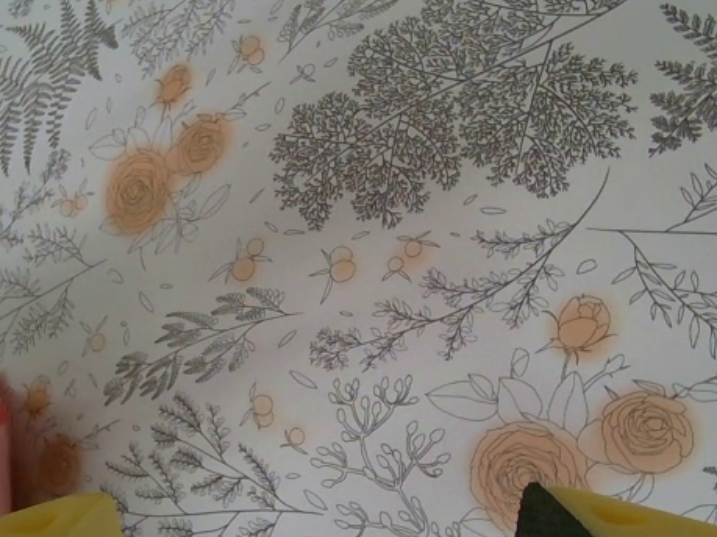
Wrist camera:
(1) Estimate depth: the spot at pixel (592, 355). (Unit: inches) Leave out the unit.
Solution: 8.4
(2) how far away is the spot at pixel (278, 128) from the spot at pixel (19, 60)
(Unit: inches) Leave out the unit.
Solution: 7.6
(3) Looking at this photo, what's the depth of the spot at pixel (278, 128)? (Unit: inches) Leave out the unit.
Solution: 10.8
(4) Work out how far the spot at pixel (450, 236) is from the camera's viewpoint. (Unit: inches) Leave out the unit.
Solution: 9.3
